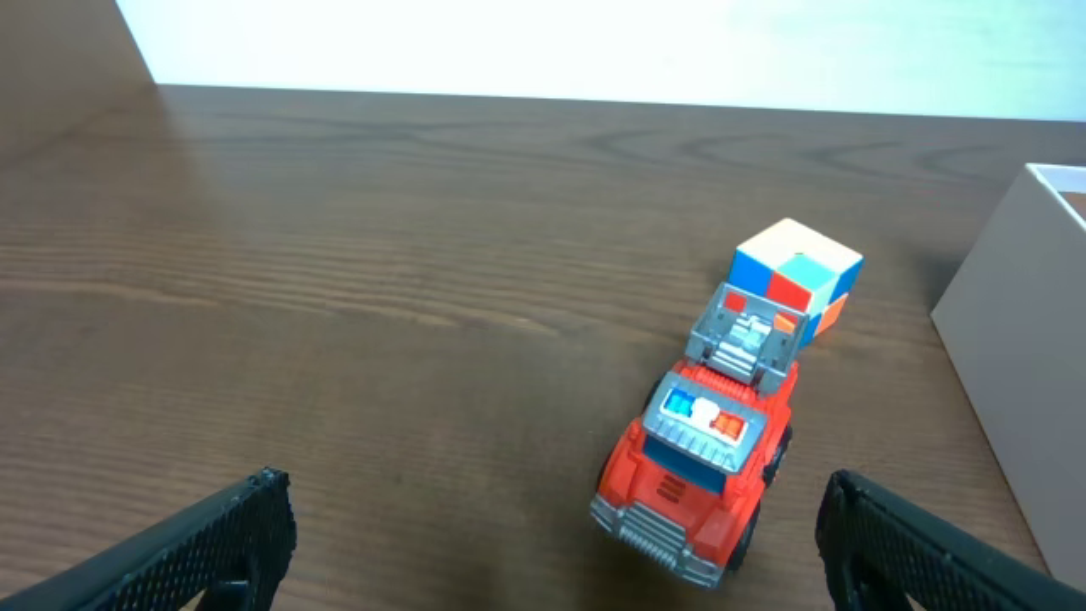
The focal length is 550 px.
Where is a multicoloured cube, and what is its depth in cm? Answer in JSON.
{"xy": [793, 265], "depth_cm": 29.4}
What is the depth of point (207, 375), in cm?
30.8
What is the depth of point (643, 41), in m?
0.54
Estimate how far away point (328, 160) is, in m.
0.49
